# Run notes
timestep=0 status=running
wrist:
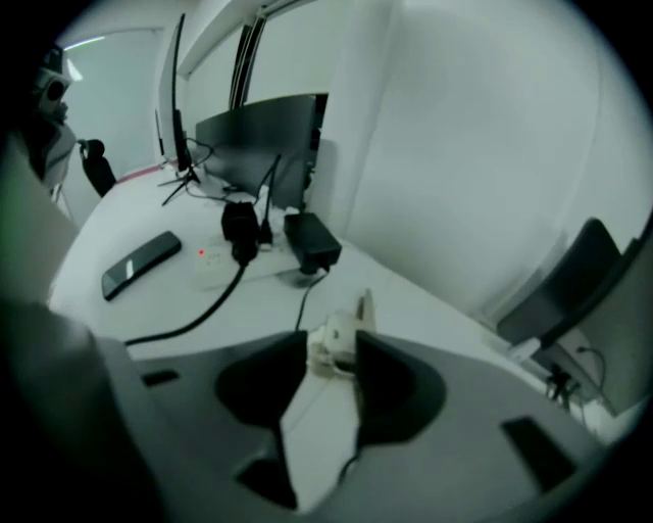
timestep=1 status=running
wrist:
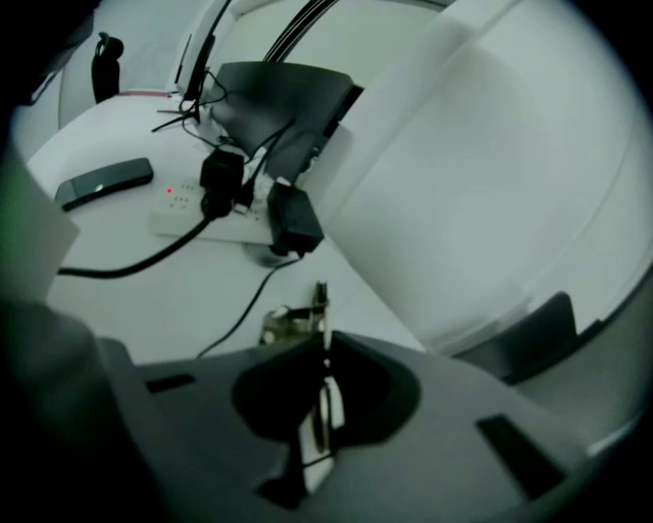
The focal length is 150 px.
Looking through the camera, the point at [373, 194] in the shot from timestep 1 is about 0.30 meters away.
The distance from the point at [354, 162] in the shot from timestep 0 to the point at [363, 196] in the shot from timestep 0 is 0.08 meters.
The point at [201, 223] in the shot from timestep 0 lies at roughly 0.28 meters from the camera.
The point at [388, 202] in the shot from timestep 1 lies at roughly 0.29 meters from the camera.
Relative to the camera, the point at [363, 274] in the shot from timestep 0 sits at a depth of 0.25 meters.
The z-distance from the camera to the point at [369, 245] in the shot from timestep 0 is 0.38 meters.
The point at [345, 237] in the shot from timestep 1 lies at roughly 0.36 meters from the camera.
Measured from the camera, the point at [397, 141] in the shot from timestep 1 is 0.24 meters away.
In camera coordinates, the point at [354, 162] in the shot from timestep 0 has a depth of 0.28 meters.
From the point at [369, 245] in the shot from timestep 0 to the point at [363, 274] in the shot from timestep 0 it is 0.14 meters.
